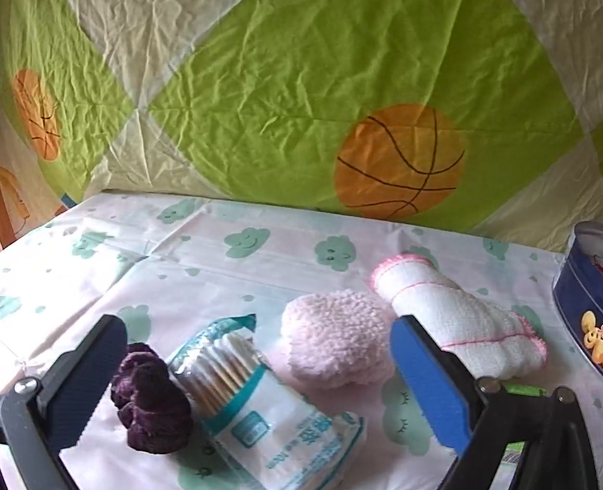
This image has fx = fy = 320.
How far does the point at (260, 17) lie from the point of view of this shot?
Around 260 mm.
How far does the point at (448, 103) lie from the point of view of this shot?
Around 275 mm.
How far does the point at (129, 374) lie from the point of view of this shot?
Around 133 mm.
